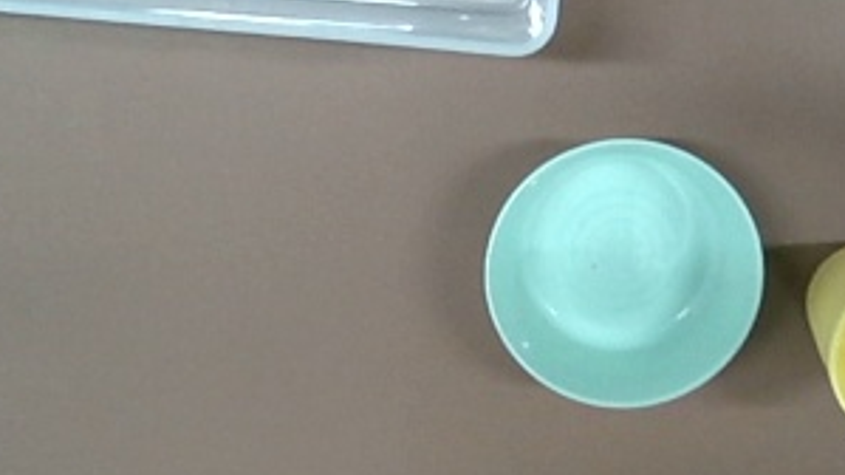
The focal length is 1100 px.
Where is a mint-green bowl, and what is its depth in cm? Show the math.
Position in the image: (620, 250)
Edge pixels: (487, 272), (761, 272)
Size in the image = 761 - 487 = 274 px
True size ≈ 12.2 cm
Depth = focal length * true size / size in the image = 1100 * 12.2 / 274 = 49.0 cm
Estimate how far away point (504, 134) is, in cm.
50.1
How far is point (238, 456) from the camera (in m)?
0.53
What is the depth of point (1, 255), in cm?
50.2
